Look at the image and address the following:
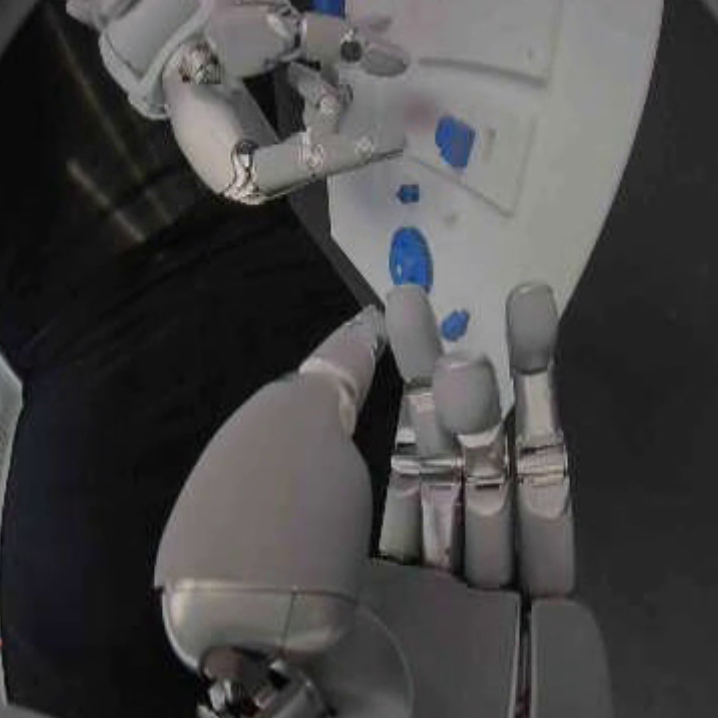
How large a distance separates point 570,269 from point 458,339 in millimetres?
129

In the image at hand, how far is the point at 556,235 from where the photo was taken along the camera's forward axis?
127 mm

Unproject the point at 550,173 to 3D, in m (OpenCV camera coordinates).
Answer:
(0.102, -0.085, 0.117)

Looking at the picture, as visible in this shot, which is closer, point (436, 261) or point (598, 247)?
point (598, 247)

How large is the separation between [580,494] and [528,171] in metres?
0.18

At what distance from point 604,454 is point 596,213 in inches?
4.73

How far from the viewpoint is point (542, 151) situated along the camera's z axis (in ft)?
0.38

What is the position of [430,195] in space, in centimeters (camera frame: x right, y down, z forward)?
(5.9, -11.3, 21.7)

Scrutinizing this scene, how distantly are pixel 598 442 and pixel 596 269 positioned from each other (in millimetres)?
90

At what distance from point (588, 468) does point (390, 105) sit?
11.29 inches

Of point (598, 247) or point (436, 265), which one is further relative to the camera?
point (436, 265)

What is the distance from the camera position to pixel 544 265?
0.14m

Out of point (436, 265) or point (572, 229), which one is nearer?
point (572, 229)

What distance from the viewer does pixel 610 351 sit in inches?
4.51

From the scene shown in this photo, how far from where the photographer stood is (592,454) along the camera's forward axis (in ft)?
0.46

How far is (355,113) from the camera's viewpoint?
258mm

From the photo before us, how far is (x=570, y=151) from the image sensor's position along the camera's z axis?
102 mm

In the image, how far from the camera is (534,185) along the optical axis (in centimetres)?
12.9

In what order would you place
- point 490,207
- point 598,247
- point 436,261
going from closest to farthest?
point 598,247 → point 490,207 → point 436,261

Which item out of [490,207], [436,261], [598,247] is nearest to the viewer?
[598,247]

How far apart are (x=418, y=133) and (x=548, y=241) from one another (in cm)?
12.7

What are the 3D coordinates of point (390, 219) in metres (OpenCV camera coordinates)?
(0.032, -0.122, 0.288)

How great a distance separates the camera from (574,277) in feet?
0.41
